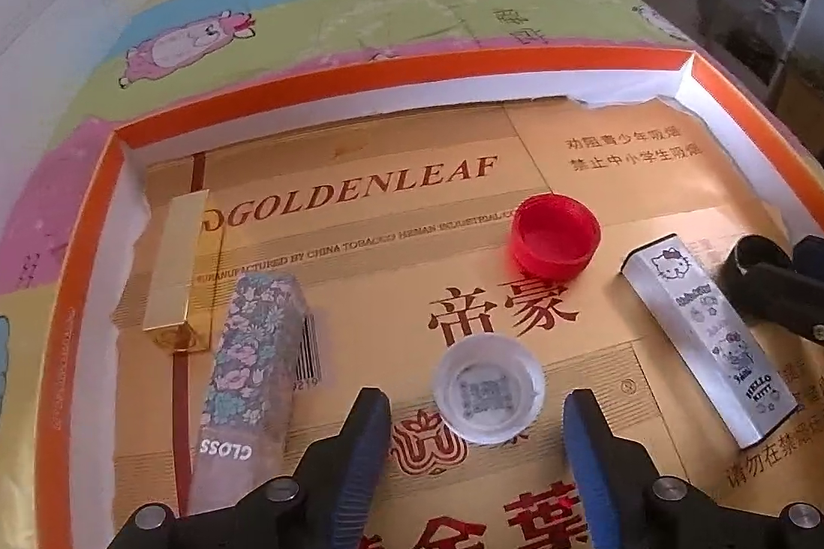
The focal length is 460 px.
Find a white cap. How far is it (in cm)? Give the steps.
Position in the image: (490, 383)
Endpoints: (442, 418), (534, 357)
Size in pixels = √((534 − 442)² + (418 − 357)²) = 110 px
Physical size ≈ 3.1 cm
Distance from the camera = focal length × physical size ÷ size in pixels = 460 × 3.1 ÷ 110 = 13.0 cm
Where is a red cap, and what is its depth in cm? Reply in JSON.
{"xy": [557, 231], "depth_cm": 16.3}
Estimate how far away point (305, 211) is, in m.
0.17
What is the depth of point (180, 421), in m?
0.12
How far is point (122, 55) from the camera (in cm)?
27.1
